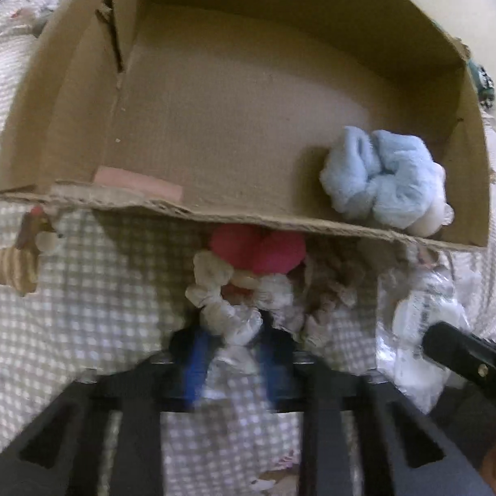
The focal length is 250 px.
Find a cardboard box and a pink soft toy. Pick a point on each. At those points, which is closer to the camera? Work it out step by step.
Cardboard box: at (187, 92), depth ≈ 14.6 cm
Pink soft toy: at (246, 246), depth ≈ 12.4 cm
Comparison: 12.4 < 14.6
Closer: pink soft toy
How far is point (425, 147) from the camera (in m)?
0.134
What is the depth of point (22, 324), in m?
0.093
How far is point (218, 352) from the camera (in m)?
0.095
